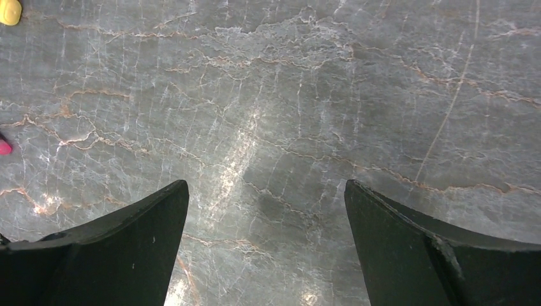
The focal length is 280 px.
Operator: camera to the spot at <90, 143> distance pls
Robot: Its depth is about 22.6 cm.
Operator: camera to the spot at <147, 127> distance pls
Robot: Its depth is about 21.1 cm.
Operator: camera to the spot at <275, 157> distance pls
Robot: Its depth is about 18.4 cm.
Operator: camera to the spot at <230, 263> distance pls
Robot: Its depth is about 19.4 cm.
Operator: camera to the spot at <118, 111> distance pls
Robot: Its depth is about 21.9 cm.
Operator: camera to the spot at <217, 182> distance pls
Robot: Its depth is about 19.6 cm.
